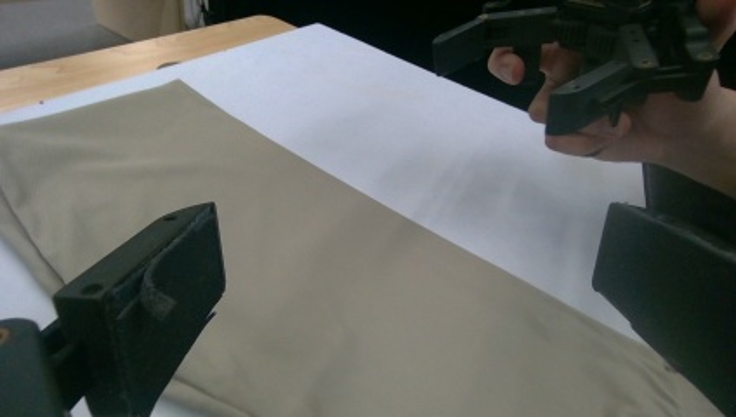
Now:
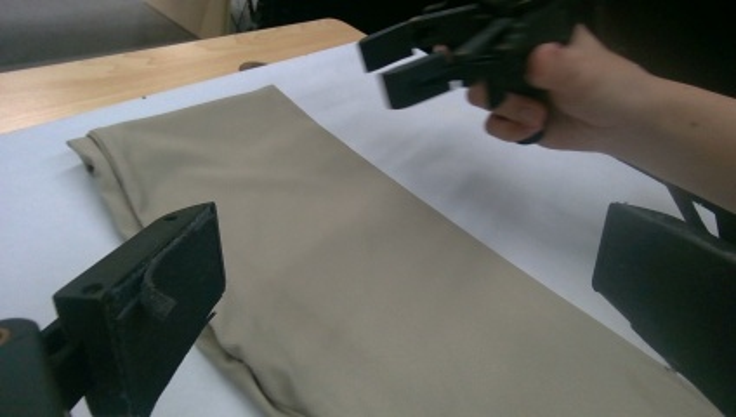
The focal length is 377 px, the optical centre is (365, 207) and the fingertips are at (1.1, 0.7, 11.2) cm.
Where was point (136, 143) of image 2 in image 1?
[18, 143]
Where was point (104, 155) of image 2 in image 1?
out of view
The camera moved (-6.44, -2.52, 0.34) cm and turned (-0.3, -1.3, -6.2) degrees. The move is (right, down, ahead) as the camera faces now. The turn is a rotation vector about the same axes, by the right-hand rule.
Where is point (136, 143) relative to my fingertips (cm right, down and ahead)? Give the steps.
Same point in image 1: (18, 143)
Lens distortion: small
Without the rotation = (18, 143) rotated by (0.3, 1.3, 6.2) degrees = (42, 106)
Shift in x = 42 - 136 = -94 px
Pixels from centre = 42 - 365 = -323 px
Depth = (focal length × move right - pixels from centre × move ahead) / shift = (377 × (-6.44) - (-323) × 0.34) / (-94) = (-2427.88 - (-109.82)) / (-94) = -2318.06 / (-94) = 24.7 cm
Right of the camera ≈ -15.2 cm
Down from the camera ≈ -4.3 cm
From the fingertips = (right, down, depth) - fingertips = (-15.2, -4.3, 24.7) - (1.1, 0.7, 11.2) = (-16.3, -5.0, 13.5) cm
Between the fingers? no
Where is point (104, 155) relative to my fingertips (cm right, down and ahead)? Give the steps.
Same point in image 1: out of view, so can't triangulate
Depth by eye ≈ 23.0 cm
Right of the camera ≈ -16.1 cm
Down from the camera ≈ -3.2 cm
From the fingertips = (right, down, depth) - fingertips = (-16.1, -3.2, 23.0) - (1.1, 0.7, 11.2) = (-17.2, -3.9, 11.8) cm
Between the fingers? no
